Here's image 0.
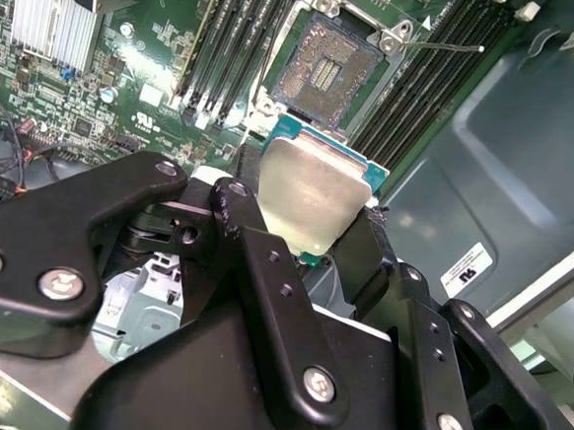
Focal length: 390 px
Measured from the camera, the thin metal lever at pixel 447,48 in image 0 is 240 millimeters away.
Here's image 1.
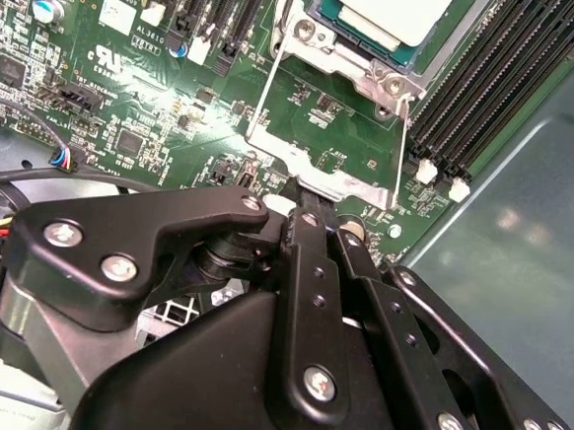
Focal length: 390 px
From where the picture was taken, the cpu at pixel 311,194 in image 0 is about 143 millimeters away.
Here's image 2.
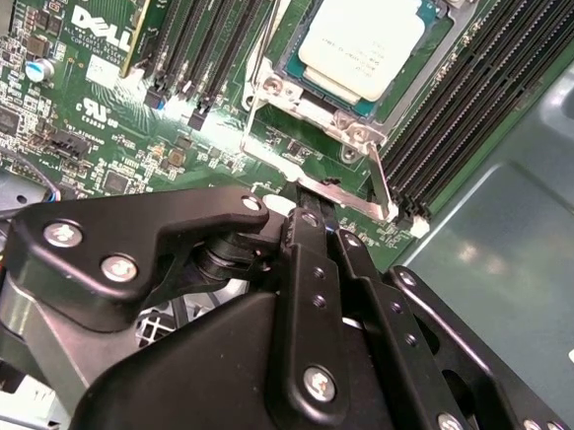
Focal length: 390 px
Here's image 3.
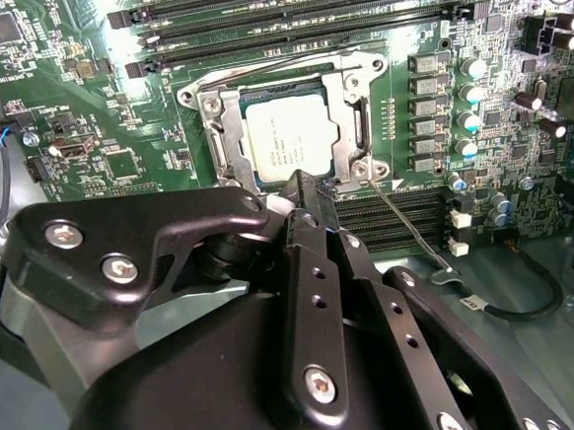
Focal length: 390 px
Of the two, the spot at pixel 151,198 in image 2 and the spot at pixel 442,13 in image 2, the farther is the spot at pixel 442,13 in image 2.
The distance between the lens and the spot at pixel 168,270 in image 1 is 96 millimeters.
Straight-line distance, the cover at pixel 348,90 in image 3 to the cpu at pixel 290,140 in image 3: 37 millimeters.
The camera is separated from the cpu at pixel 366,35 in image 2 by 163 millimeters.
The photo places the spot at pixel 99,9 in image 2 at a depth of 164 millimeters.
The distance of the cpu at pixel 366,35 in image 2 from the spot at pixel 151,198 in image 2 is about 120 millimeters.
